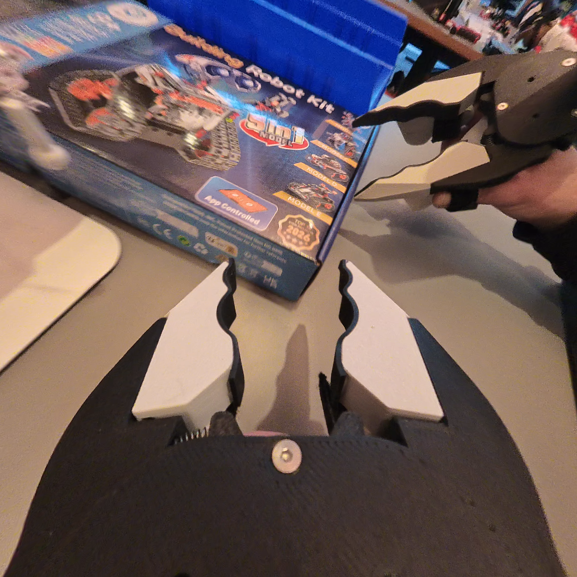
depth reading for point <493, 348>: 24.4 cm
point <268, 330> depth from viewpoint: 19.7 cm
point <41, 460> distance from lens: 13.2 cm
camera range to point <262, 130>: 21.3 cm
